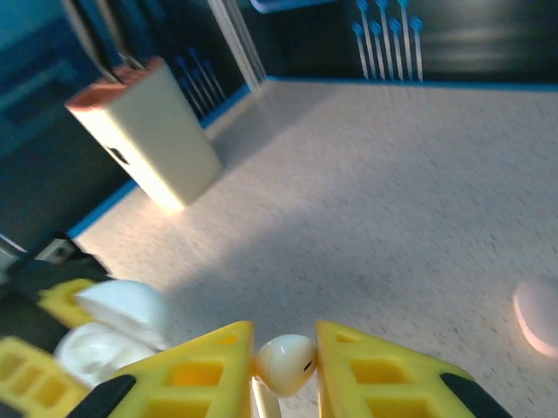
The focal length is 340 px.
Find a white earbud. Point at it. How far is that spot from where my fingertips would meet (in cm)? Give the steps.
Where the fingertips would meet: pixel (285, 339), depth ≈ 9.3 cm
White earbud: pixel (284, 362), depth ≈ 8.4 cm
Forward = object depth - fingertip depth = 8.4 - 9.3 = -0.9 cm
Right of the fingertips ≈ 0.0 cm
Down from the fingertips ≈ 0.2 cm
Total distance = √(forward² + right² + down²) = √((-0.9)² + 0.0² + 0.2²) = 0.9 cm
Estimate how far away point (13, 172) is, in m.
0.60
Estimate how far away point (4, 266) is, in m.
0.18
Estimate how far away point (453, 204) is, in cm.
37.6
